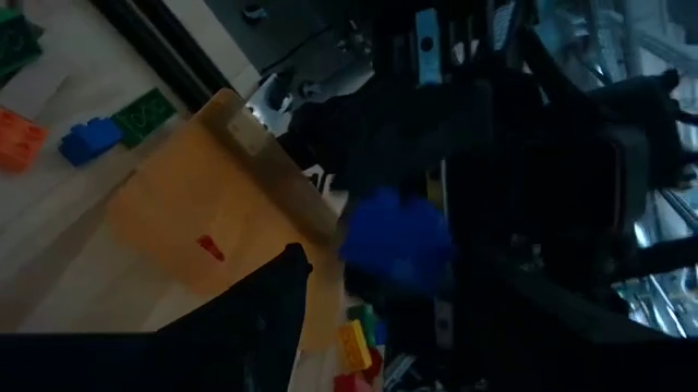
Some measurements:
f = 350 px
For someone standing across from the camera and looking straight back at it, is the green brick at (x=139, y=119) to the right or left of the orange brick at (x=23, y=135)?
Left.

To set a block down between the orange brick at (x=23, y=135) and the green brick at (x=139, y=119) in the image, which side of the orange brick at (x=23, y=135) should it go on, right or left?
Right.

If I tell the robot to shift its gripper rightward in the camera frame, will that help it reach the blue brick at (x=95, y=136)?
No.

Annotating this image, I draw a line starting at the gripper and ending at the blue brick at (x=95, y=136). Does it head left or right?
Left.

